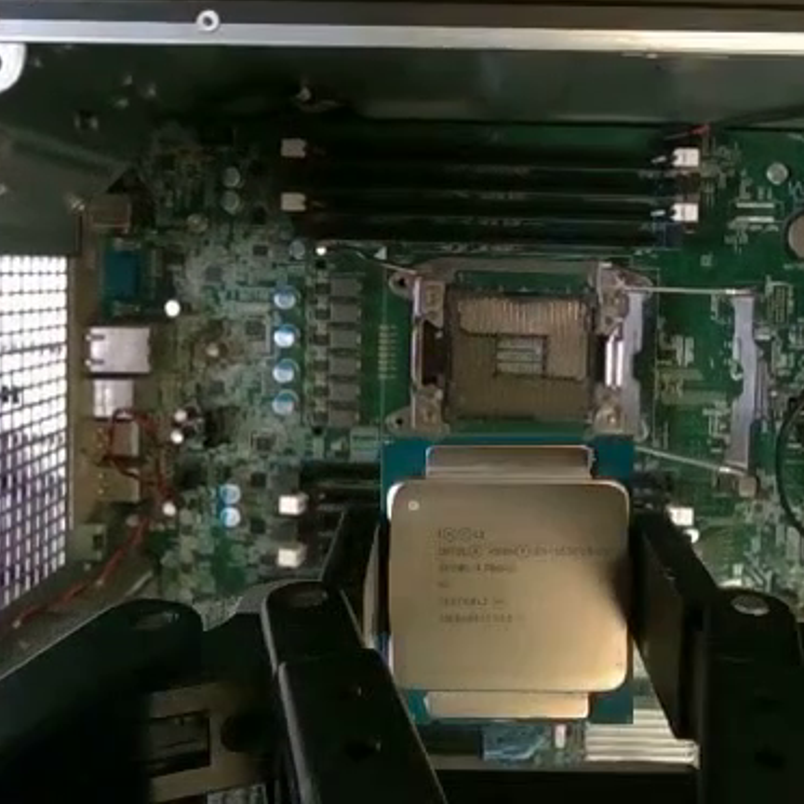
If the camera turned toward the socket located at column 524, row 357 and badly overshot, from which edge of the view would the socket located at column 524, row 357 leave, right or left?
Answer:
Left
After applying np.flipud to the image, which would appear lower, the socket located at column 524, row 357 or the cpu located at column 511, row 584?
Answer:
The socket
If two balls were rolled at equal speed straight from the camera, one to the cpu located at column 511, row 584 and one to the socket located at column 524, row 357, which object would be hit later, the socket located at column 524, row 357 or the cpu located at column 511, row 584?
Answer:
The socket
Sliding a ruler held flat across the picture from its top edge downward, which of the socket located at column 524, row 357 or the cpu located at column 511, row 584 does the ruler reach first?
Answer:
The socket
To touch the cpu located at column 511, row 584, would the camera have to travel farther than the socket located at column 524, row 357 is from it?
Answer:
No
